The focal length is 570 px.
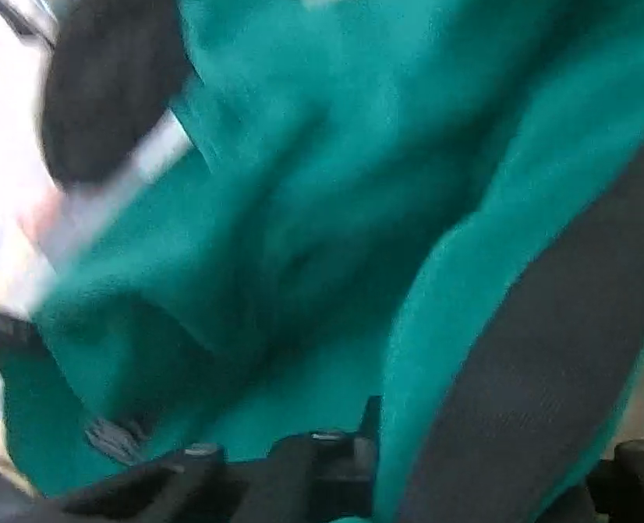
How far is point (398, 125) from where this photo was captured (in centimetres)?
27.3

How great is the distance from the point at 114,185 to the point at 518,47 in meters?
0.637

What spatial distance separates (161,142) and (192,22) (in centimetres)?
22.0

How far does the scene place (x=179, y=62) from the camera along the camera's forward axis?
72.0 cm

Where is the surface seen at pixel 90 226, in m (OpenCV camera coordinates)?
(-0.319, -0.047, 0.742)

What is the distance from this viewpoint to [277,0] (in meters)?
0.526

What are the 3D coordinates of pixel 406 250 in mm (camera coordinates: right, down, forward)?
(41, -5, 280)

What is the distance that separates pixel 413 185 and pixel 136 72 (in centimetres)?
57.1

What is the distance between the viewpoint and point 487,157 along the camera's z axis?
0.277m

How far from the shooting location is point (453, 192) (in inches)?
10.82

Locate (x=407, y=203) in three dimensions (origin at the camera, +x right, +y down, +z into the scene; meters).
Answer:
(0.041, -0.028, 0.275)

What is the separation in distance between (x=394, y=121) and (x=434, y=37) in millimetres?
49

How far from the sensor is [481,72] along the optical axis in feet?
0.862

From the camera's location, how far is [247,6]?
53.5 centimetres

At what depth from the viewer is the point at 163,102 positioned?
2.336 feet

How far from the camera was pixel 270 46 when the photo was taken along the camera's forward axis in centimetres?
44.2

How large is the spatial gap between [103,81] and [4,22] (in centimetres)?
130.3
